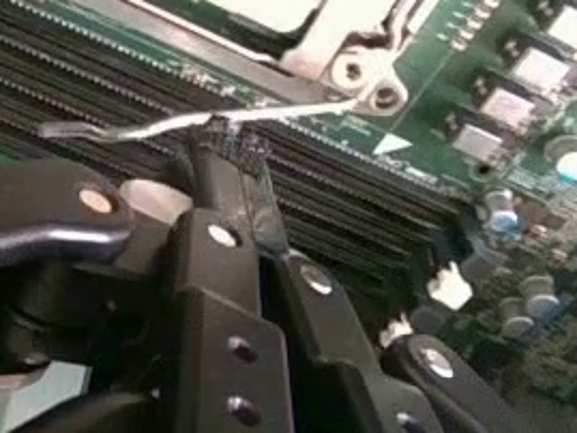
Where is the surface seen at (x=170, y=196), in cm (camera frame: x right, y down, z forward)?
(-1.9, -0.3, 13.4)

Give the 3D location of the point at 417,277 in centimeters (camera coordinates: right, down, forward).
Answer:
(3.1, 1.5, 21.7)

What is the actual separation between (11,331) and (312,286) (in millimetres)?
45

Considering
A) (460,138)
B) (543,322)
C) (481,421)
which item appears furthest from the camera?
(543,322)

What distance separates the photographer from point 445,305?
212 millimetres

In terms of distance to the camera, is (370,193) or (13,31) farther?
(370,193)

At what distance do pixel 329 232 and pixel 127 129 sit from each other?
5.8 cm

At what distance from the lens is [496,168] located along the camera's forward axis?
21.1 cm

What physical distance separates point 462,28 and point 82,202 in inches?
4.24

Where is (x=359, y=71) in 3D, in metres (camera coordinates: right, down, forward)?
(0.014, -0.031, 0.187)

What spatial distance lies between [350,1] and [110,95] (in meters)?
0.057

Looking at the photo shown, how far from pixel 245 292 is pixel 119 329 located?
1.8 cm

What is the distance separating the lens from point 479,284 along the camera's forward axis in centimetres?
23.5

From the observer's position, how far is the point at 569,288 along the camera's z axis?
23.7 centimetres

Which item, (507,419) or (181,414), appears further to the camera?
(507,419)

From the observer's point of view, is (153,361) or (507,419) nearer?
(153,361)

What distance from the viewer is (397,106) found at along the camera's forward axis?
0.649 ft

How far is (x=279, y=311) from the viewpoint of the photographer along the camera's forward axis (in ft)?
0.395

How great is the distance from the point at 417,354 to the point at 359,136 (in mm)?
89

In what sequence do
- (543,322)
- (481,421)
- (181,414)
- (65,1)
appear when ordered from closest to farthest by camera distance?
(181,414) < (481,421) < (65,1) < (543,322)

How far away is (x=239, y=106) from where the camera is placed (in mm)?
196

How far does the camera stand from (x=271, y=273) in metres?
0.128

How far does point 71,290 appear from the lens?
0.347ft
